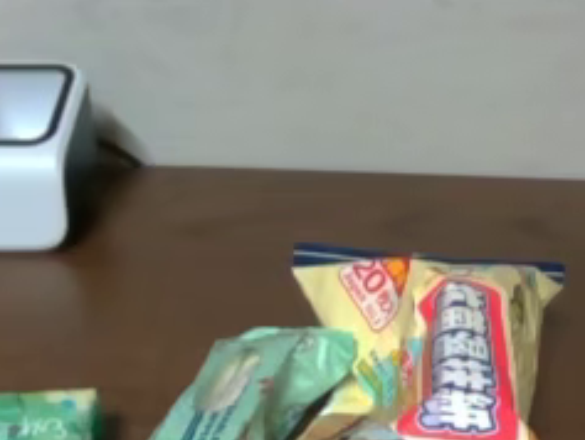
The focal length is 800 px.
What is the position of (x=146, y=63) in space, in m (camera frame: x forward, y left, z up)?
(0.601, 0.104, 0.112)

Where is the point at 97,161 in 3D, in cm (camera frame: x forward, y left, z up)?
(64.1, 15.0, 4.4)

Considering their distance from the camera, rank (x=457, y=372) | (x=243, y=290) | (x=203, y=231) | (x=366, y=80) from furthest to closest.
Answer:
1. (x=366, y=80)
2. (x=203, y=231)
3. (x=243, y=290)
4. (x=457, y=372)

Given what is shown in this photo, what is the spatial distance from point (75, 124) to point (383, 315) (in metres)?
0.27

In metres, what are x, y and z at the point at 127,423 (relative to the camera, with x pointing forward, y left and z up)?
(0.366, 0.075, -0.094)

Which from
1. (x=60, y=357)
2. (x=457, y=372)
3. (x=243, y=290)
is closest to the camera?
(x=457, y=372)

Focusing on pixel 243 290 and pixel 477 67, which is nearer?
pixel 243 290

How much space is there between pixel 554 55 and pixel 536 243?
0.14 metres

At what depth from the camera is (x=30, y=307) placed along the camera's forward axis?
1.497 feet

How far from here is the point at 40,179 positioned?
19.34 inches

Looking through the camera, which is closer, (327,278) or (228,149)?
(327,278)

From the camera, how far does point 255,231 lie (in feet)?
1.76

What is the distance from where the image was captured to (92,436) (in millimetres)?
323

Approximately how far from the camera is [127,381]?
395mm

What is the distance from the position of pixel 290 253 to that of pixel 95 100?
214 mm

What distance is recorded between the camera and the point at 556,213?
1.806 ft

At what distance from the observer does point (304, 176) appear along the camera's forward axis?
0.61 metres

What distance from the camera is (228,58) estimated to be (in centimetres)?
59.3

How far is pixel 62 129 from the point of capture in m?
0.51

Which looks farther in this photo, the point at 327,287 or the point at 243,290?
the point at 243,290

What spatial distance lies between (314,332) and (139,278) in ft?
0.56

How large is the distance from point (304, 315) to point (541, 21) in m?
0.27

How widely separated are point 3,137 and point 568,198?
0.38 metres
